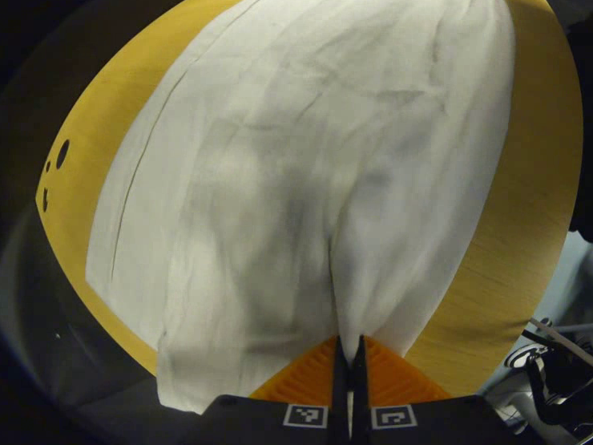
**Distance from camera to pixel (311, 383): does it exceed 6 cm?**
Yes.

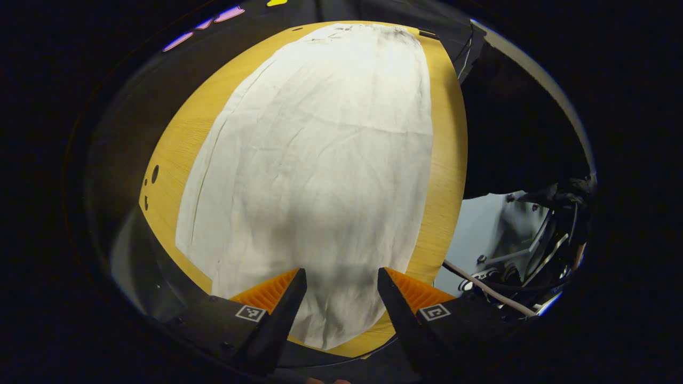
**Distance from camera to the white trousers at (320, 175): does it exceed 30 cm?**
No.

